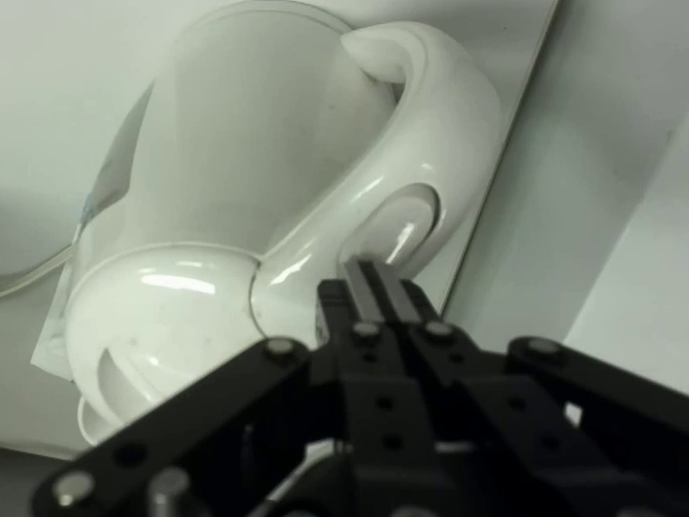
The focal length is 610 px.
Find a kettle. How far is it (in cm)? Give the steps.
Pixel: (278, 174)
Edge pixels: (64, 328), (451, 39)
Size in the image = sqrt((451 - 64)**2 + (328 - 39)**2) = 483 px
True size ~ 16.0 cm
Distance = focal length * true size / size in the image = 610 * 16.0 / 483 = 20.2 cm
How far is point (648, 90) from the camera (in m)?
0.246
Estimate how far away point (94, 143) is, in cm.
41.9
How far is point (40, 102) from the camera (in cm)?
40.8
